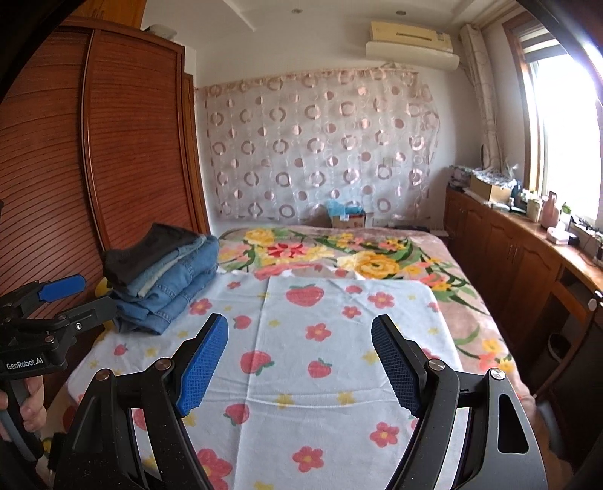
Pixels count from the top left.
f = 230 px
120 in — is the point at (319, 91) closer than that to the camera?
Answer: yes
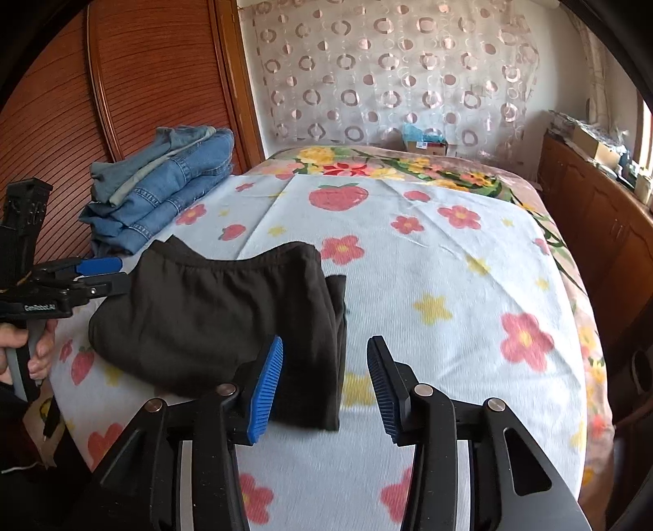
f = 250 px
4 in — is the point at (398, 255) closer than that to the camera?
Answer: no
